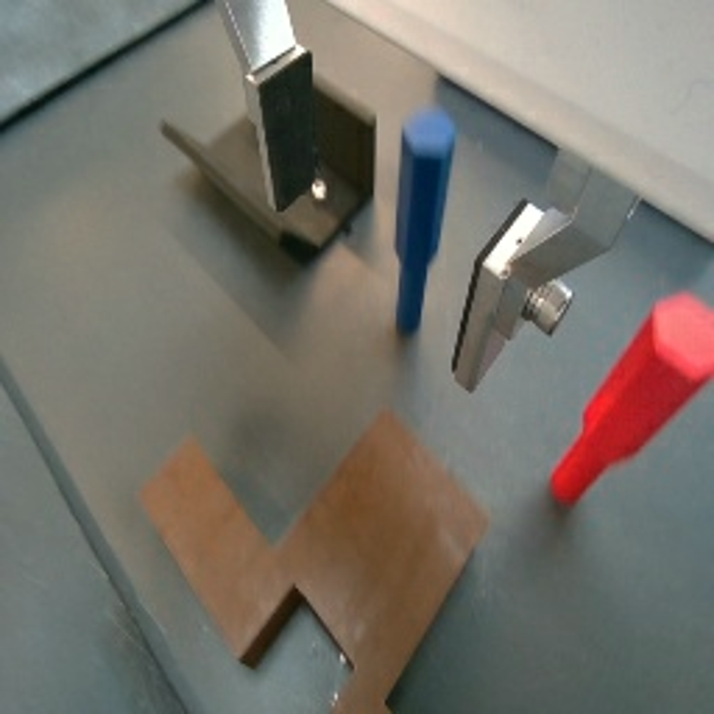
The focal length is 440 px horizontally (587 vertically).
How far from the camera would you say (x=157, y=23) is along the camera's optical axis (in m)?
0.405

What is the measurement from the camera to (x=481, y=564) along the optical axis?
0.204 metres

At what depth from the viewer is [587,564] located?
20.3 cm

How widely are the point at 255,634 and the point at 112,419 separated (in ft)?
0.436

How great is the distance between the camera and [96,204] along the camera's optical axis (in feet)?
1.035

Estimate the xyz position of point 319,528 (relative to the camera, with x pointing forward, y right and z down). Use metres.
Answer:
(0.184, -0.013, 0.055)

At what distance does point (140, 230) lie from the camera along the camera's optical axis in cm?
30.3

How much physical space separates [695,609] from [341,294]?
0.212m

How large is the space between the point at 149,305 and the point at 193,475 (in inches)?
4.63

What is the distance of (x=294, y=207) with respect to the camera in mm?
299

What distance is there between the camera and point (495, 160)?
12.67 inches

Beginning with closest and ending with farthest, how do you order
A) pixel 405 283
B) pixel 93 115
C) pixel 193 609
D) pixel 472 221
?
pixel 193 609 → pixel 405 283 → pixel 472 221 → pixel 93 115

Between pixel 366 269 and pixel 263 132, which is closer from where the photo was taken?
pixel 263 132

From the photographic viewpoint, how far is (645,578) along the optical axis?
0.199 metres

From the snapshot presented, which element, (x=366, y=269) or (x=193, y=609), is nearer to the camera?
(x=193, y=609)

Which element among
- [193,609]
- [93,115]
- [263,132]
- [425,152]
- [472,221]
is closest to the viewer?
[263,132]

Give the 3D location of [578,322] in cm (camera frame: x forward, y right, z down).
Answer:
(26.0, 13.8, -1.5)

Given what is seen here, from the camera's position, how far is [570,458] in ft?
0.653

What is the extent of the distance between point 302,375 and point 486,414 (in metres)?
0.104

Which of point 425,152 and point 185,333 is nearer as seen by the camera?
point 425,152

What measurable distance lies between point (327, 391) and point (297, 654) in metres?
0.100

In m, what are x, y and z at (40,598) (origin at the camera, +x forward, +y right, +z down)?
(0.179, -0.128, 0.075)

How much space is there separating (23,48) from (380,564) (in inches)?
16.46
